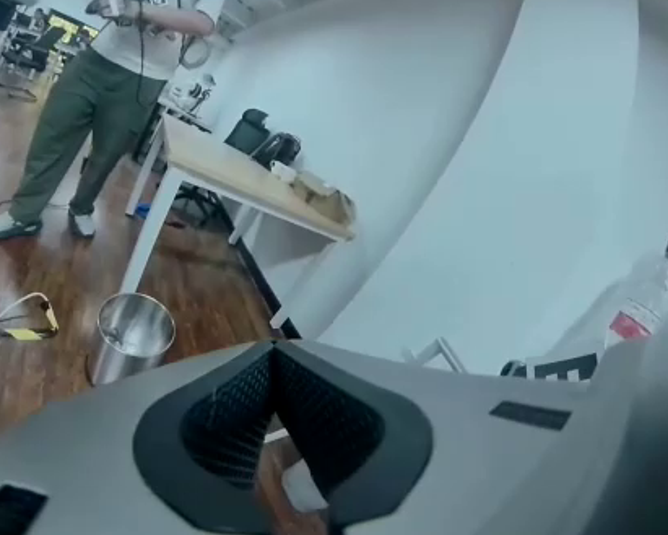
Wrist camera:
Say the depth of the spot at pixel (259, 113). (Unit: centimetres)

About 190.0 centimetres from the camera.

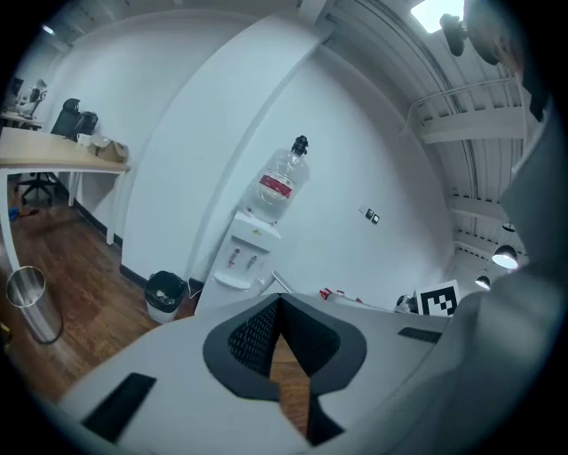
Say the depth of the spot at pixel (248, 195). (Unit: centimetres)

About 81.7 centimetres from the camera.

